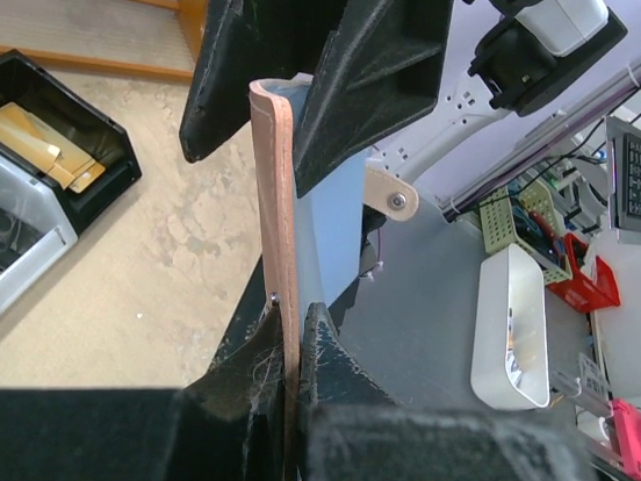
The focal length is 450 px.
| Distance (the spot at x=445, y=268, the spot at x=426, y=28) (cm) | 77 |
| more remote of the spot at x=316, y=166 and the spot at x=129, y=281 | spot at x=129, y=281 |
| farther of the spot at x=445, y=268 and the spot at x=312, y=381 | spot at x=445, y=268 |
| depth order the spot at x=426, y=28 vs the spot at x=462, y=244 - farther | spot at x=462, y=244 |
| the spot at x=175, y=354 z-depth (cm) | 51 |
